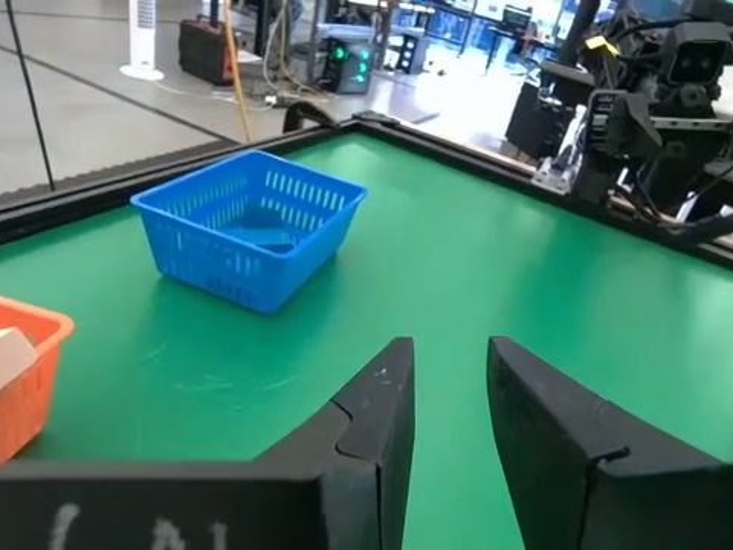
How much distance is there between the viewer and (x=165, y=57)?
14.192 feet

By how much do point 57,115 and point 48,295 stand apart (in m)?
3.100

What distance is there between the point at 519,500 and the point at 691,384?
1.238 feet

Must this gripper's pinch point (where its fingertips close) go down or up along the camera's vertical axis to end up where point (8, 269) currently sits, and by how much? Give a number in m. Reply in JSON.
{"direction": "up", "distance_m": 0.024}

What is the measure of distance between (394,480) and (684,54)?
53.7 centimetres

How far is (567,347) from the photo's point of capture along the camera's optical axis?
386 mm

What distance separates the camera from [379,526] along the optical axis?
0.062 metres

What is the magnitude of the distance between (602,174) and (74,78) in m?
3.821

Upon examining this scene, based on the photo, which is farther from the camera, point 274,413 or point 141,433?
point 274,413

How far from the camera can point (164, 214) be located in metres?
0.318

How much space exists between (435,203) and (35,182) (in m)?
2.211

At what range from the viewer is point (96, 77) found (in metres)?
3.529

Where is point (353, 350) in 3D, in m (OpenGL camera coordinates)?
(-0.008, -0.051, -0.332)

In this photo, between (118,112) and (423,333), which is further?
(118,112)

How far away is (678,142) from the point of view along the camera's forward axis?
1.556 ft

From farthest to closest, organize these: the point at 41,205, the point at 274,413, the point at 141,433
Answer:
the point at 41,205 → the point at 274,413 → the point at 141,433

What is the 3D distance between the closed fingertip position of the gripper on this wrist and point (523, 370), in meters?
0.026

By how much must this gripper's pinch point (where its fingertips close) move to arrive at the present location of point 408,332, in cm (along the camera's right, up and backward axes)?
(1.3, -2.2, -25.3)

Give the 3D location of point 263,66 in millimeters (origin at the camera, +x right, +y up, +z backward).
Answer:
(-883, 1806, -4371)

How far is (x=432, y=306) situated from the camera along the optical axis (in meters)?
0.399

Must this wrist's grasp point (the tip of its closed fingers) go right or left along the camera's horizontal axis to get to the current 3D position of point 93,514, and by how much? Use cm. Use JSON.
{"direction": "left", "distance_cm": 3.8}

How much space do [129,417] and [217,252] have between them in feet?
0.366

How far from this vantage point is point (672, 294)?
20.30 inches

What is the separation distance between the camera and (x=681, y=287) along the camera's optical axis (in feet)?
1.748

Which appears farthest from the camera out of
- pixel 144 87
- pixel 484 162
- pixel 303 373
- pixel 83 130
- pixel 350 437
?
pixel 144 87

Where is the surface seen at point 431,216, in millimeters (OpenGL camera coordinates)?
(74, 66, -556)

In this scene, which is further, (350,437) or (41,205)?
(41,205)
